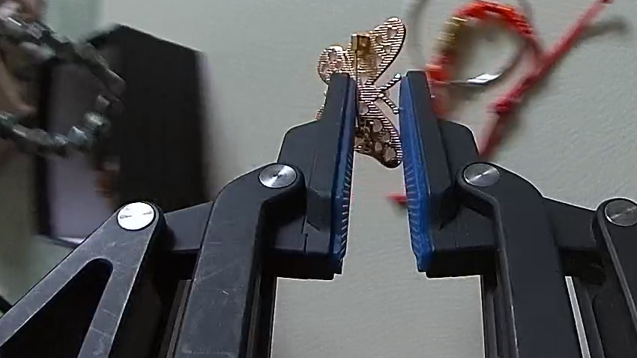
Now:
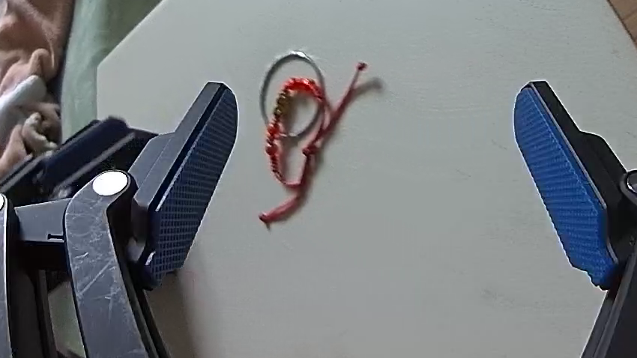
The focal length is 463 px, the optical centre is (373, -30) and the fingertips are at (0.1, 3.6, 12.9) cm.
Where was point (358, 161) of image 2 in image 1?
[589, 126]
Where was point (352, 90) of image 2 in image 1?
[583, 29]
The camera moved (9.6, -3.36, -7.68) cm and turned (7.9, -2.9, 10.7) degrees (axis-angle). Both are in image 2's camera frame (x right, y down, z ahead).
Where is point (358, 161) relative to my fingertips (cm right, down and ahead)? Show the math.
In image 1: (589, 126)
Lens distortion: large, but it has little effect on this depth
Without the rotation = (589, 126) rotated by (-7.9, 2.9, -10.7) degrees = (665, 156)
Disparity in x = 665 - 358 = 307 px
Pixels from centre = 665 - 373 = 292 px
Depth = (focal length * move right - pixels from centre * move ahead) / disparity = (463 * 9.6 - 292 * (-7.68)) / 307 = (4444.8 - (-2242.56)) / 307 = 6687.36 / 307 = 21.8 cm
Right of the camera ≈ -0.7 cm
Down from the camera ≈ 9.6 cm
From the fingertips = (right, down, depth) - fingertips = (-0.7, 9.6, 21.8) - (0.1, 3.6, 12.9) = (-0.8, 6.0, 8.9) cm
Is that point where the fingertips would close? no
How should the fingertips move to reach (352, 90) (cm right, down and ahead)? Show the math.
In image 1: (583, 29)
Lens distortion: large, but it has little effect on this depth
Without the rotation = (583, 29) rotated by (-7.9, 2.9, -10.7) degrees = (631, 53)
Disparity in x = 631 - 352 = 279 px
Pixels from centre = 631 - 373 = 258 px
Depth = (focal length * move right - pixels from centre * move ahead) / disparity = (463 * 9.6 - 258 * (-7.68)) / 279 = (4444.8 - (-1981.44)) / 279 = 6426.24 / 279 = 23.0 cm
Right of the camera = (x - centre x) * depth / focal length = (352 - 373) * 23.0 / 463 = -1.0 cm
Down from the camera = (y - centre y) * depth / focal length = (90 - (-30)) * 23.0 / 463 = 6.0 cm
From the fingertips = (right, down, depth) - fingertips = (-1.0, 6.0, 23.0) - (0.1, 3.6, 12.9) = (-1.1, 2.4, 10.1) cm
Is that point where the fingertips would close? no
